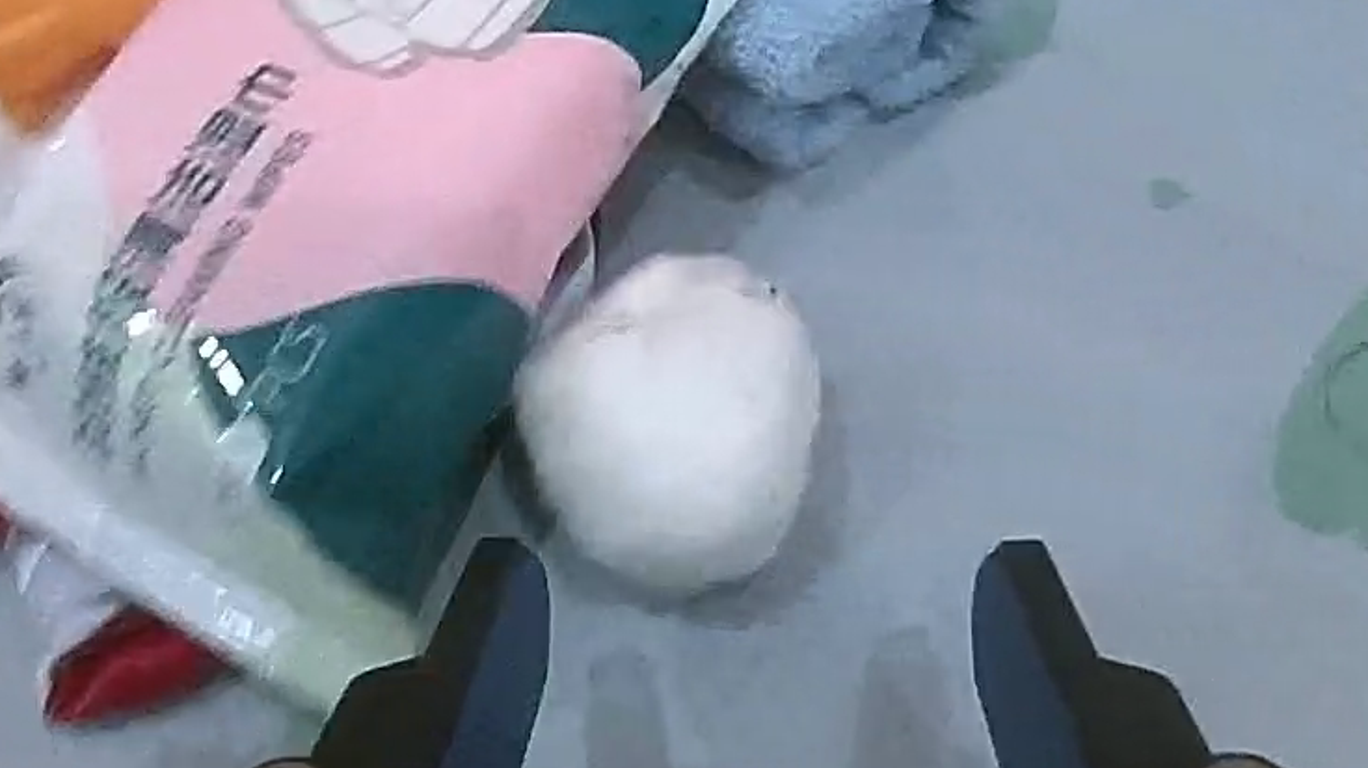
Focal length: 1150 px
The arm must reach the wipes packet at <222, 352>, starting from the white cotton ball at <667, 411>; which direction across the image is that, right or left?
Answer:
Left
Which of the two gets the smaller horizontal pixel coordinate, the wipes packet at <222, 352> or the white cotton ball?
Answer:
The wipes packet
